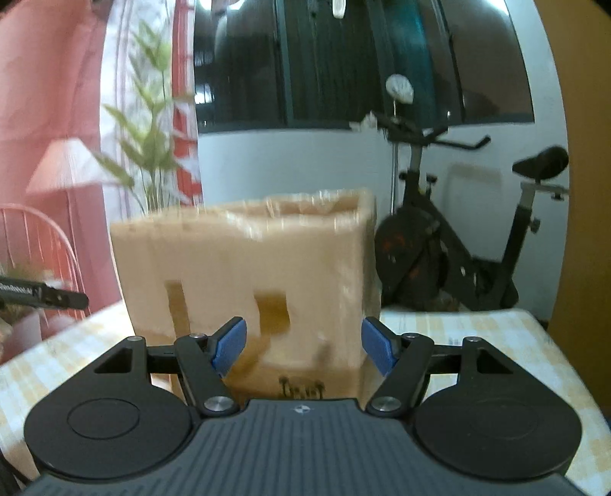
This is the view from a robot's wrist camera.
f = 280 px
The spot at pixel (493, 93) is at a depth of 1011 millimetres.
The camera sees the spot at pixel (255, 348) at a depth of 249 millimetres.
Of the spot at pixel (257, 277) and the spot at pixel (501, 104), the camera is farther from the spot at pixel (501, 104).
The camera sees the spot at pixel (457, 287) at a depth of 1076 millimetres.
